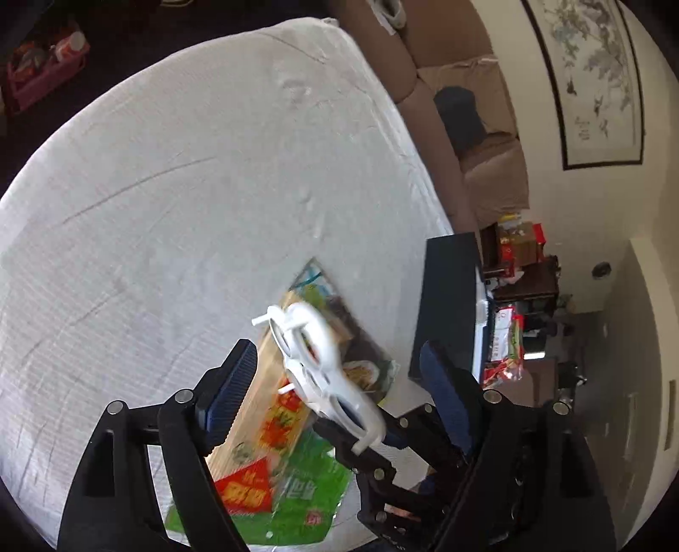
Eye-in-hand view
- Depth-wise, the bamboo-mat packet at 263,429 or the spot at 405,435: which comes first? Answer in JSON.
- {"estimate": "spot at 405,435"}
- What is the true 3D distance from the bamboo-mat packet at 263,429 to the spot at 505,237 (cm)? Answer in JSON.
- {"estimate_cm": 235.2}
- I want the one farther from the camera, the spot at 381,393 or the spot at 505,237. Answer in JSON.
- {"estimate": "spot at 505,237"}
- Depth of the spot at 259,413 from the viewer (cm)? Answer in JSON.
- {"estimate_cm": 16.9}
- Depth to the spot at 261,116, please. Give it in cm. Answer in JSON.
- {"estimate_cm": 20.6}
- Estimate how far from the lens the spot at 423,429 is. Give it in cm. Answer in JSON.
- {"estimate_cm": 14.8}
- Where along the depth axis is the spot at 549,263, counting from the camera (cm)? Answer in JSON.
- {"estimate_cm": 209.6}
